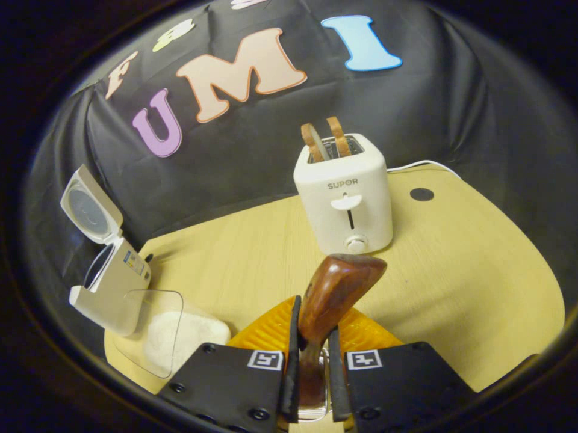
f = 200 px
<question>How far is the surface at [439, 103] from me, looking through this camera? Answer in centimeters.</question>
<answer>33.5cm</answer>
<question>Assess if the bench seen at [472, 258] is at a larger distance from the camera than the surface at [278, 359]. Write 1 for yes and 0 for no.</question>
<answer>1</answer>
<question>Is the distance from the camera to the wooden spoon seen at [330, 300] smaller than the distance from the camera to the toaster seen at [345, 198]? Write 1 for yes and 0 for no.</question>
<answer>1</answer>
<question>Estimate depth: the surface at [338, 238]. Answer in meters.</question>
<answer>0.278m</answer>
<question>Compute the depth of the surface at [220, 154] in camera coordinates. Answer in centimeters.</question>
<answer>60.3cm</answer>
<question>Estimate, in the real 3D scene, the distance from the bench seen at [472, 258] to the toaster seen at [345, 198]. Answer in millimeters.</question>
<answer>229mm</answer>
